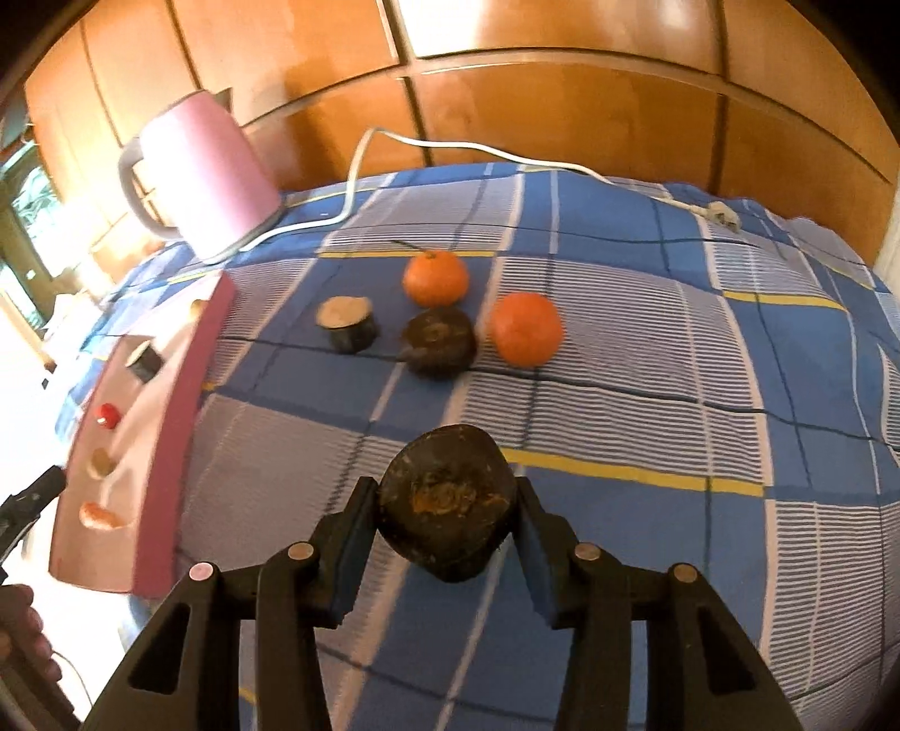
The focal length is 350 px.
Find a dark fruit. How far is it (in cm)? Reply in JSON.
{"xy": [448, 488], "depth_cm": 9.7}
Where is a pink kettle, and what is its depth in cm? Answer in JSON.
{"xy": [220, 199], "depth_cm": 30.4}
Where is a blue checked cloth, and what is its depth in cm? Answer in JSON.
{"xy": [710, 417], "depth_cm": 13.6}
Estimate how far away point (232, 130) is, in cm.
26.8
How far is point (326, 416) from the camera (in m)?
0.179
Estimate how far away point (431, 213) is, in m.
0.296
